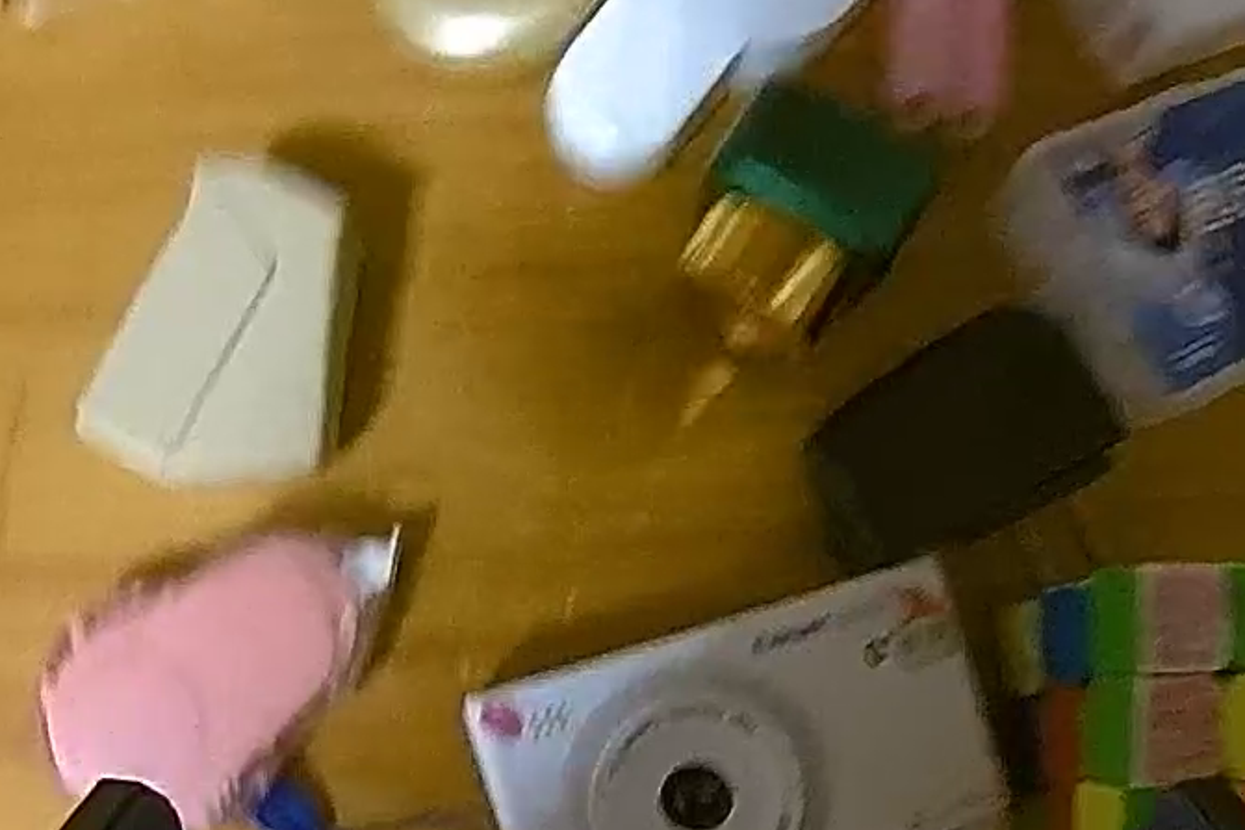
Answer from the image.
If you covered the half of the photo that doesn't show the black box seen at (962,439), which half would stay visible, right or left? right
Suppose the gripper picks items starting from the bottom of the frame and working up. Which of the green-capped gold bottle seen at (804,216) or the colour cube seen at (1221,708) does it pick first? the colour cube
